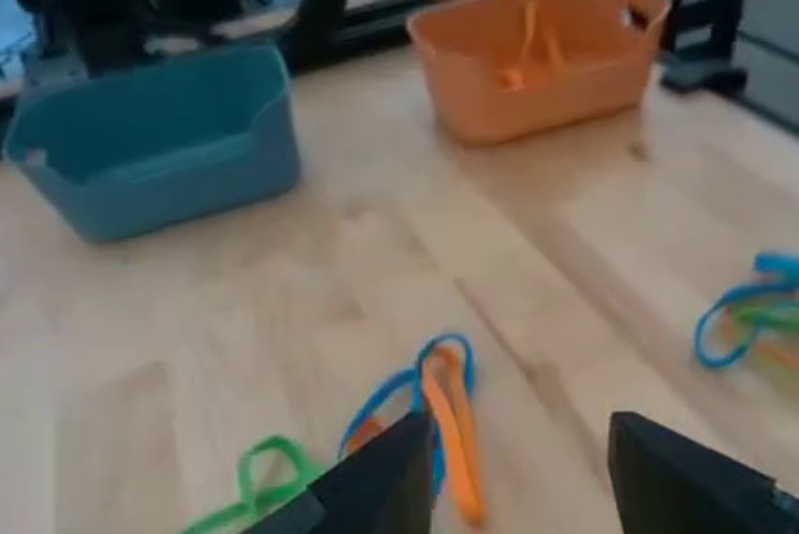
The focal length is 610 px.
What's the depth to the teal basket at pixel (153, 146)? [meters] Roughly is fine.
Around 0.40m
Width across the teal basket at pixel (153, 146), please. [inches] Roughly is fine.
Around 5in
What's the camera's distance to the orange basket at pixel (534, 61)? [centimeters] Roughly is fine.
Around 44cm
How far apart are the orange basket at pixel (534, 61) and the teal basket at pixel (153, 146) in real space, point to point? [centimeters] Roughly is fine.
Around 27cm
